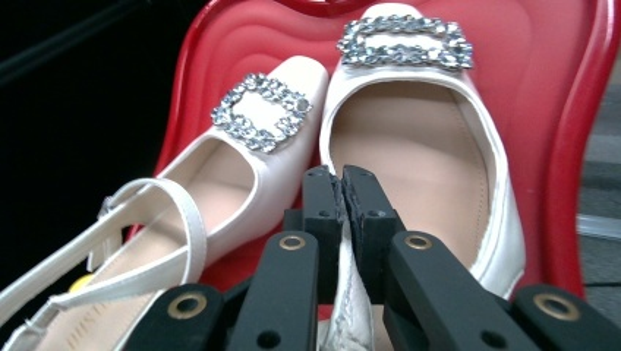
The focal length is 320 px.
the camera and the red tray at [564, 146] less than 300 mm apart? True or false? true
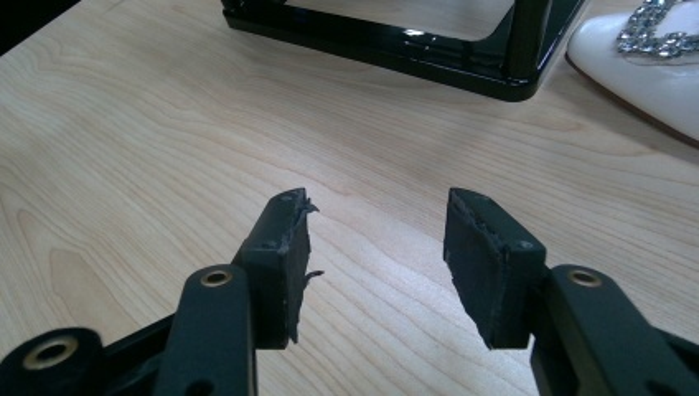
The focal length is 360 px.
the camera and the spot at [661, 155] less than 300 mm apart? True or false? true
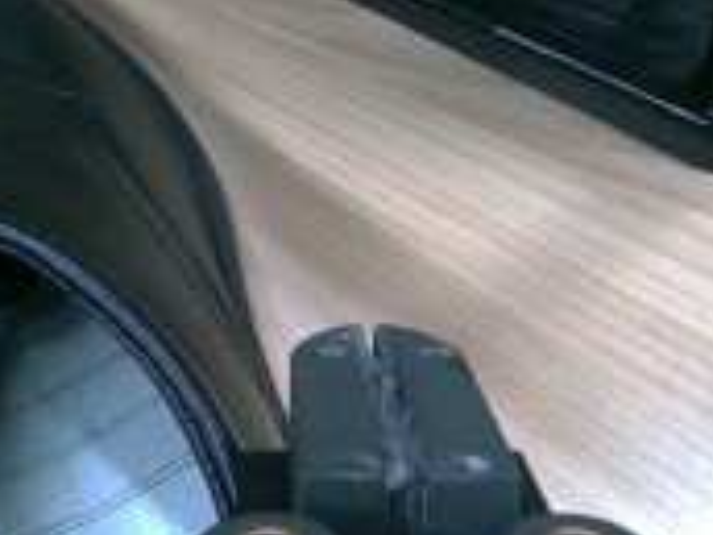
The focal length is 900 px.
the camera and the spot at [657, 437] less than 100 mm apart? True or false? false
